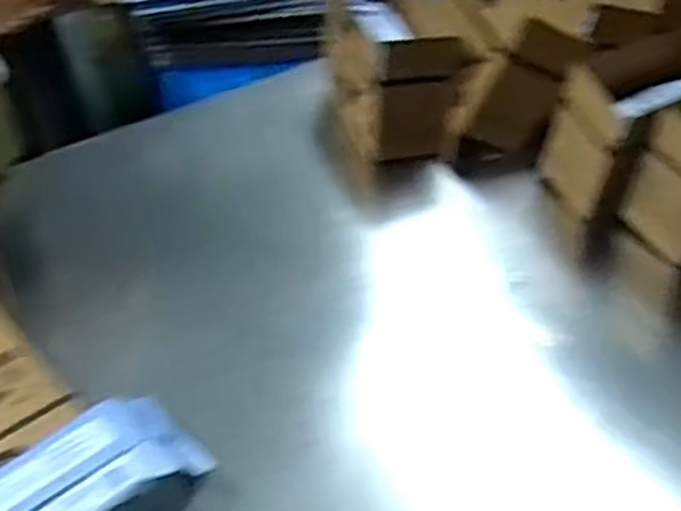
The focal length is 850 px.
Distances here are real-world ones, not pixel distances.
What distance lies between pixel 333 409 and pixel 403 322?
0.595 ft

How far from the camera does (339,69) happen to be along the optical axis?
1153 mm

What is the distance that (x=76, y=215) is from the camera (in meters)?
1.270

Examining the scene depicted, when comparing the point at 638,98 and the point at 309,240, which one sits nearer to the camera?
the point at 638,98

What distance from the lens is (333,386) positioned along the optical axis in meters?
1.256

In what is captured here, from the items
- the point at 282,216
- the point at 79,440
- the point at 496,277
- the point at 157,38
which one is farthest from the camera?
the point at 157,38

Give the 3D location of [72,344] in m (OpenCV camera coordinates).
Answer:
(-0.394, 0.136, 1.287)

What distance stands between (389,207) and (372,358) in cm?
22.5

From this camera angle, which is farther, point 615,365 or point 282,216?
point 282,216

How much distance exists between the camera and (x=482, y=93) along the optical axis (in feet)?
3.415

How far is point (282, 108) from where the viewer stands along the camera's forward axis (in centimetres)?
119.5

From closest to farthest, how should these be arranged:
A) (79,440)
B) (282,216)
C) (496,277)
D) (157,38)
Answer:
(79,440) < (496,277) < (282,216) < (157,38)

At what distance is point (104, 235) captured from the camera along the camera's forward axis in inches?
50.26

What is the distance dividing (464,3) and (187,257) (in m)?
0.533

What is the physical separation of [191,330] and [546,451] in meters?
0.552

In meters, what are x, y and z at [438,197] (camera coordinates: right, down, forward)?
(0.132, -0.075, 1.130)

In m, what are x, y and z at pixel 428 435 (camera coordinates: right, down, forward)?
(0.130, 0.263, 1.206)

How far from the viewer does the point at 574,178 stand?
99.4cm

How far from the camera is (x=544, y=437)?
1131 millimetres

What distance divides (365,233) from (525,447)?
0.373 meters

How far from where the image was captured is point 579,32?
1.035m

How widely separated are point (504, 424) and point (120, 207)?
0.636 metres

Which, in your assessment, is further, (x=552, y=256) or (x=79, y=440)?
(x=552, y=256)
